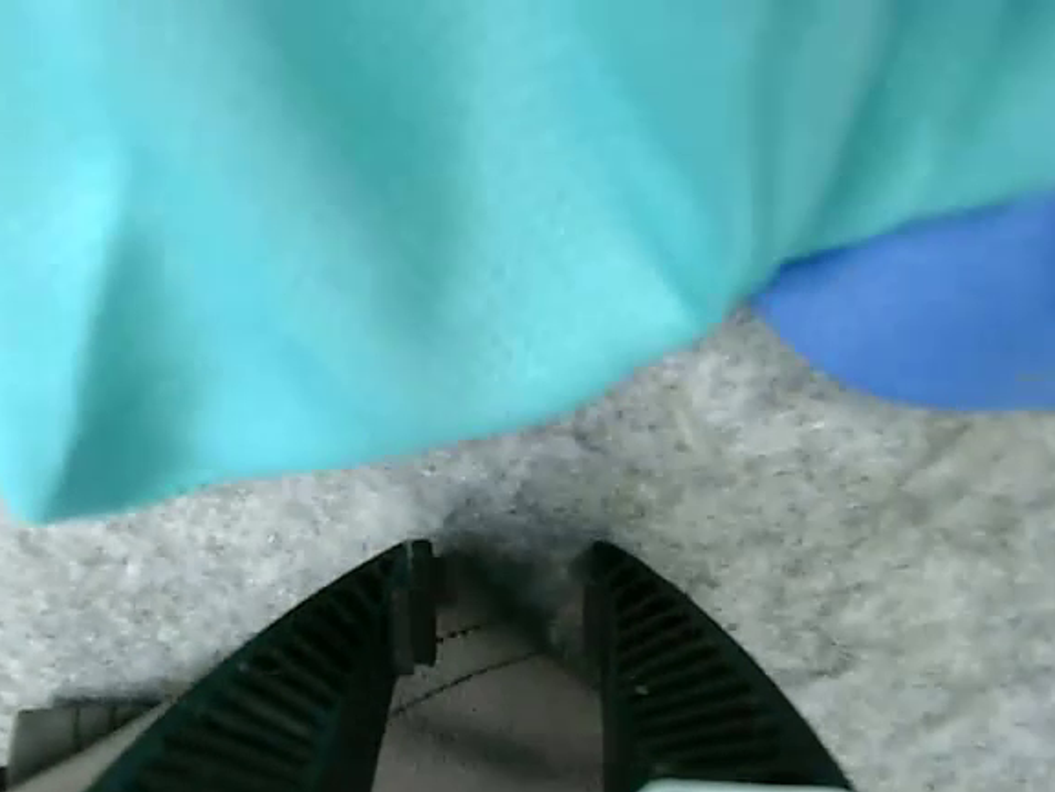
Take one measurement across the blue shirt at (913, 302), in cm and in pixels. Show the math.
Real size ≈ 2.2 cm
Endpoints: (913, 226), (913, 402)
Apparent size = 402 − 226 = 176 px
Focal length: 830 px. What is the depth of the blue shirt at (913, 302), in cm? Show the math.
Depth = focal length × real size / apparent size = 830 × 2.2 / 176 = 10.4 cm
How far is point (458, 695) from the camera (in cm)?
14.0
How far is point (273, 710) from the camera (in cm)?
9.3
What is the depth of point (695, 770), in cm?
8.4
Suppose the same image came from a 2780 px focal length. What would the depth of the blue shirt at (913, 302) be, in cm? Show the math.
Depth = focal length × real size / apparent size = 2780 × 2.2 / 176 = 34.8 cm
